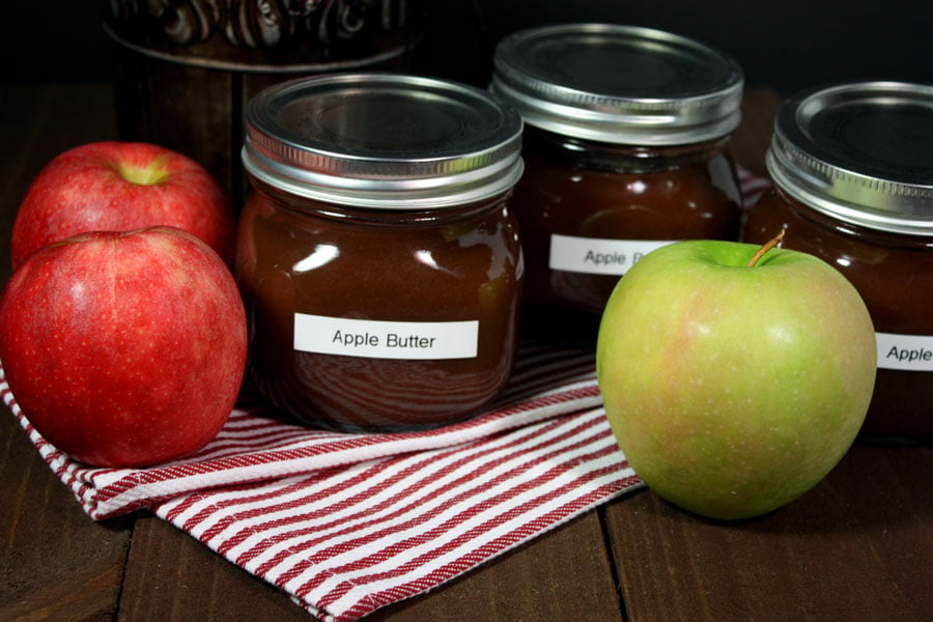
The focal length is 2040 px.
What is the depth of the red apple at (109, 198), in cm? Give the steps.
Edge pixels: (13, 221), (232, 214)
Physical size ≈ 6.8 cm
Size in pixels = √((232 - 13)² + (221 - 214)²) = 219 px
Depth = focal length × physical size / size in pixels = 2040 × 6.8 / 219 = 63.3 cm
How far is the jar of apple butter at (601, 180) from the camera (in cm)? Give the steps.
Edge pixels: (587, 23), (587, 337)
Physical size ≈ 10.1 cm
Size in pixels = 337 - 23 = 314 px
Depth = focal length × physical size / size in pixels = 2040 × 10.1 / 314 = 65.6 cm
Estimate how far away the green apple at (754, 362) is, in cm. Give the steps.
Edge pixels: (736, 243), (736, 520)
Physical size ≈ 7.8 cm
Size in pixels = 520 - 243 = 277 px
Depth = focal length × physical size / size in pixels = 2040 × 7.8 / 277 = 57.4 cm
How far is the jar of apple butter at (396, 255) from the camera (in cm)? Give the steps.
Edge pixels: (374, 75), (374, 433)
Physical size ≈ 10.6 cm
Size in pixels = 433 - 75 = 358 px
Depth = focal length × physical size / size in pixels = 2040 × 10.6 / 358 = 60.4 cm
